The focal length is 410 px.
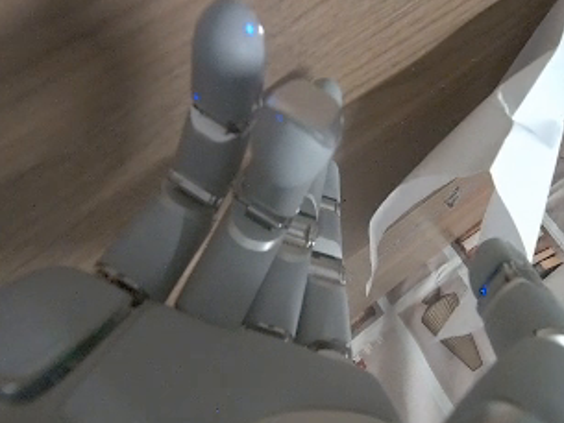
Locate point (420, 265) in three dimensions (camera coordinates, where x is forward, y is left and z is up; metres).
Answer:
(0.697, -0.245, -0.088)

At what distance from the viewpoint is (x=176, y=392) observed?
0.206 ft

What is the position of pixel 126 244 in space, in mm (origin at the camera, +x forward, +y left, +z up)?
(92, 33, -7)

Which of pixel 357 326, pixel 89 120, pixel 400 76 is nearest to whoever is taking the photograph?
pixel 89 120

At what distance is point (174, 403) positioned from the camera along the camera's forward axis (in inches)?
2.41

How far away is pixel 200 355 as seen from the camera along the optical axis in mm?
69

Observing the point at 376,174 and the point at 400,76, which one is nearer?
the point at 400,76

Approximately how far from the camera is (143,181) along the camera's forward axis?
0.154 metres

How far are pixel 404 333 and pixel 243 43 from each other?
2.247 ft

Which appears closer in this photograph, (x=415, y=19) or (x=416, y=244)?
(x=415, y=19)

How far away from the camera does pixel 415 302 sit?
2.288 feet

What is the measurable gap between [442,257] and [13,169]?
2.288ft

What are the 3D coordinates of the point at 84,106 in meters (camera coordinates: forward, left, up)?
(0.120, 0.053, 0.026)

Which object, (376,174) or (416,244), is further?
(416,244)

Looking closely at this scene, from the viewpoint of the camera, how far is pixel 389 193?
0.319 m

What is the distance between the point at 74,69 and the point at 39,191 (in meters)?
0.041

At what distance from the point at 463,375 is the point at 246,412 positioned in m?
0.697

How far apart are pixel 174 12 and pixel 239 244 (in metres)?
0.062

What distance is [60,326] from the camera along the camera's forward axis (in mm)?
67

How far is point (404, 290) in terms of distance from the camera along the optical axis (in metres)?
0.707

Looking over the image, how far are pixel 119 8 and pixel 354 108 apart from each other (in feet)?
0.389

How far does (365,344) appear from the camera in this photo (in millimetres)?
693

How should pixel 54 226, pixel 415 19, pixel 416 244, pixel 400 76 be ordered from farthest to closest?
1. pixel 416 244
2. pixel 400 76
3. pixel 415 19
4. pixel 54 226
